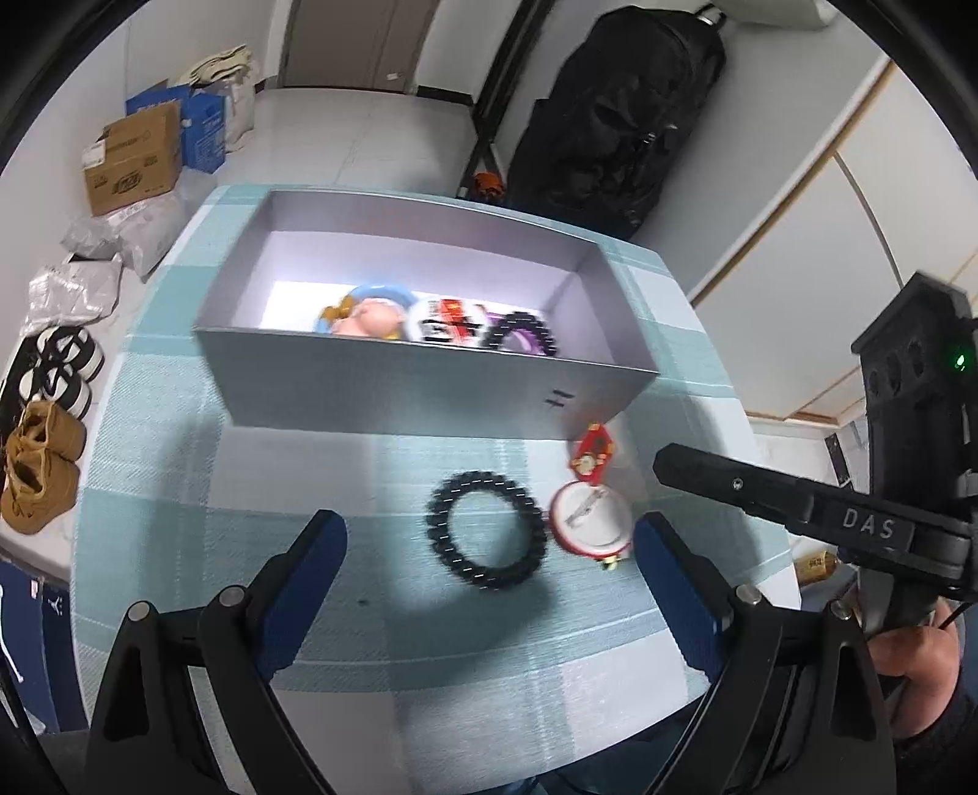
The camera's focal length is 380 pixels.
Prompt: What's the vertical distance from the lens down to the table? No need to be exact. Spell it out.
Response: Fifteen centimetres.

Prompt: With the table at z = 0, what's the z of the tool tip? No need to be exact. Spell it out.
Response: Three centimetres.

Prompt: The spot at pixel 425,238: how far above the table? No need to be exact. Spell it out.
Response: Four centimetres.

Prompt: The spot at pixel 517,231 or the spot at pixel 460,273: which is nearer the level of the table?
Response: The spot at pixel 460,273.

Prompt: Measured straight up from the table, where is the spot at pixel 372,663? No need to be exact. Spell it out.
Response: Zero centimetres.

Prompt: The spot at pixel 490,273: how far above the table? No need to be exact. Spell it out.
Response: Two centimetres.

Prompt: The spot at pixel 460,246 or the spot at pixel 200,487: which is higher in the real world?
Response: The spot at pixel 460,246.

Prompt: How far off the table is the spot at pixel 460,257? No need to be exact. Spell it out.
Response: Three centimetres.

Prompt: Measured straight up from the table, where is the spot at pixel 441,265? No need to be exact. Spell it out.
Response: Two centimetres.

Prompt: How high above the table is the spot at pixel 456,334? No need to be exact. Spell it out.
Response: Two centimetres.

